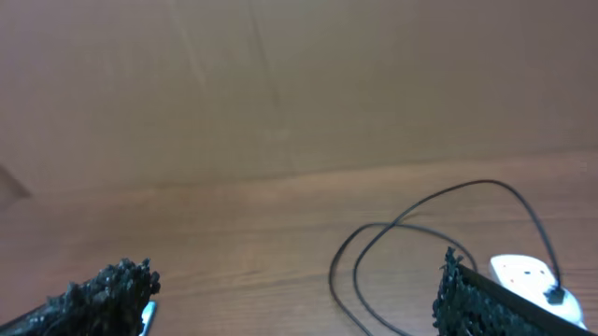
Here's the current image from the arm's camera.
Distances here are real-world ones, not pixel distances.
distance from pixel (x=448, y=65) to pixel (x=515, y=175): 24.1 cm
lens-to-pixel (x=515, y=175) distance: 55.8 cm
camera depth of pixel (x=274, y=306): 46.2 cm
